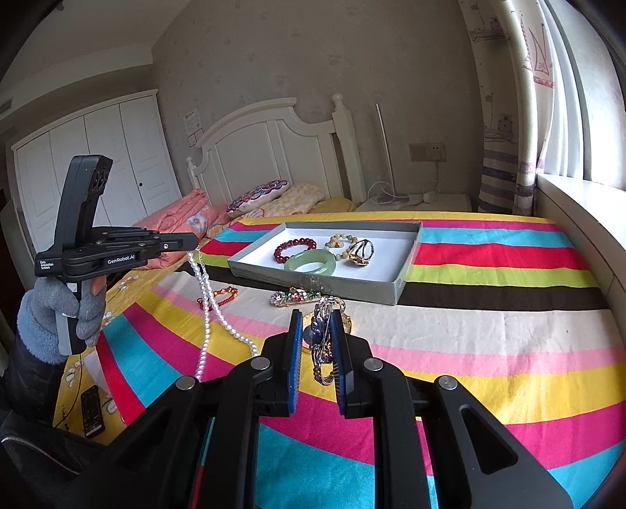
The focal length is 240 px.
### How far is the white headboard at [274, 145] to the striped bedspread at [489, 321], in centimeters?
Just about 142.2 centimeters.

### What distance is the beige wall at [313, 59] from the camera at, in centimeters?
96.6 centimeters or so.

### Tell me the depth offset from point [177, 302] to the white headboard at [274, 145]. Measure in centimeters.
Around 94.9 centimeters, I think.

